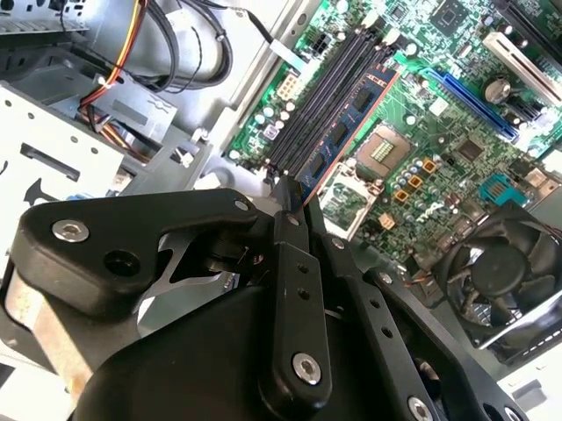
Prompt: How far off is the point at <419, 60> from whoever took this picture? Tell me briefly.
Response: 281 millimeters, roughly.

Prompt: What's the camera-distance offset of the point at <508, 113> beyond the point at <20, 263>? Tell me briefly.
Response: Approximately 233 millimeters.

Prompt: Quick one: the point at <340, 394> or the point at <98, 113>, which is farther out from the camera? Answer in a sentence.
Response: The point at <98, 113> is more distant.

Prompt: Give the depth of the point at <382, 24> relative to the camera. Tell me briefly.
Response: Looks like 258 millimeters.

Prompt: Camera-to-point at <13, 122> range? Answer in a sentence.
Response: I'd estimate 162 millimeters.

